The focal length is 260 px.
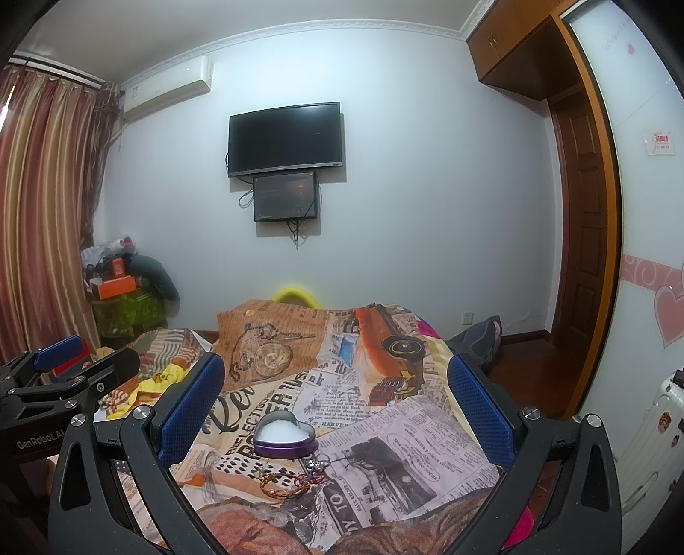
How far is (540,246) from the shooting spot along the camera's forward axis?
1569mm

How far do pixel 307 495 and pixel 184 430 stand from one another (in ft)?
0.947

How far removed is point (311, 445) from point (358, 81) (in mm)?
1919

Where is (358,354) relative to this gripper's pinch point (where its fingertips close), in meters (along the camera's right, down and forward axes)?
(0.077, 0.191, 0.679)

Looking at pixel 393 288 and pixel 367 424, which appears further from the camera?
pixel 393 288

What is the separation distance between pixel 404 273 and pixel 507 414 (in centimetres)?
165.1

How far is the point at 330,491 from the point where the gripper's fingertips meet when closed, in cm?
25.7

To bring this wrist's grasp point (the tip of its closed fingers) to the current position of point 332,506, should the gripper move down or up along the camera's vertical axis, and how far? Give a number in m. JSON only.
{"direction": "down", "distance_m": 0.230}

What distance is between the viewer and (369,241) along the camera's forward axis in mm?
1628

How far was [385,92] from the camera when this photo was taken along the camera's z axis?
4.607ft

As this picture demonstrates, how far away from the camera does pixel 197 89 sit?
1.365 meters

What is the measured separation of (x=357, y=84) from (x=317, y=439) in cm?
188.9

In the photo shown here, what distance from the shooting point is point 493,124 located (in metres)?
1.398

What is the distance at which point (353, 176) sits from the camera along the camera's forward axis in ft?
5.066

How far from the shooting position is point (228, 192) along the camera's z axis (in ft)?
5.209

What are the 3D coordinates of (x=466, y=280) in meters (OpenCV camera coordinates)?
(0.918, -0.011, 1.658)

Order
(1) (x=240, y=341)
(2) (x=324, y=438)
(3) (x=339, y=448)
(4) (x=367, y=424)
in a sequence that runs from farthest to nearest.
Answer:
(1) (x=240, y=341) → (4) (x=367, y=424) → (2) (x=324, y=438) → (3) (x=339, y=448)

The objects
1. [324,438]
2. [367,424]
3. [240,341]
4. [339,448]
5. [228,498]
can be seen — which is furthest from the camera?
[240,341]

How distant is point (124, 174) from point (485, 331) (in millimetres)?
2980

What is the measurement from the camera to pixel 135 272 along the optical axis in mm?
1396

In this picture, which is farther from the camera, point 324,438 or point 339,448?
point 324,438

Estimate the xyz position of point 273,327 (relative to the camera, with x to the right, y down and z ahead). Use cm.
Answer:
(-20.3, 15.5, 87.9)

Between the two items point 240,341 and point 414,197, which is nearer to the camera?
point 240,341

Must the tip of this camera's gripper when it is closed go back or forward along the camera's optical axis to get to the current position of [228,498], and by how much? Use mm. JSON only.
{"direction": "forward", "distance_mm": 99}

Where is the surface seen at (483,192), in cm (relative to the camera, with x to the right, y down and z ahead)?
(102.7, -61.2, 151.9)

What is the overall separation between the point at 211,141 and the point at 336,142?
34.56 inches

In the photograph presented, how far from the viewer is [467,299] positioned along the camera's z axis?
169.0 cm
